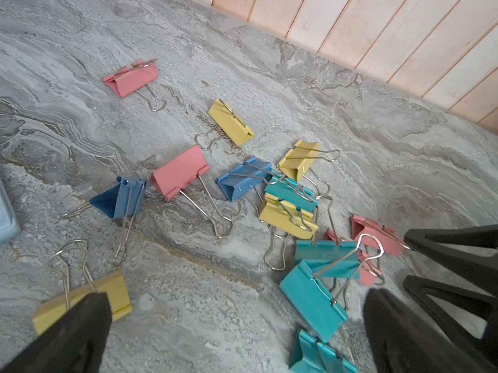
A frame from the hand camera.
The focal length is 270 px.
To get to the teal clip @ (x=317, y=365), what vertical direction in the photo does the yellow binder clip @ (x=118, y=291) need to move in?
Down.
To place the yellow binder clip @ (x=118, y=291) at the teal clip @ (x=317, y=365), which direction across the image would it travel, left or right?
Right.
